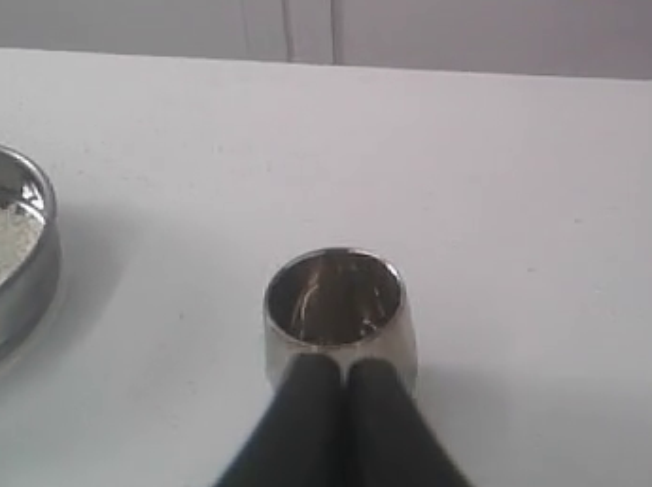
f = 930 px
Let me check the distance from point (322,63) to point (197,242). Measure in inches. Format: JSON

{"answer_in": 27.6}

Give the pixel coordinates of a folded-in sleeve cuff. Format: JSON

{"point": null}

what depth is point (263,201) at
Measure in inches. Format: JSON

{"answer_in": 24.9}

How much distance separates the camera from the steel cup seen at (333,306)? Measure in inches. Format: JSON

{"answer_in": 19.0}

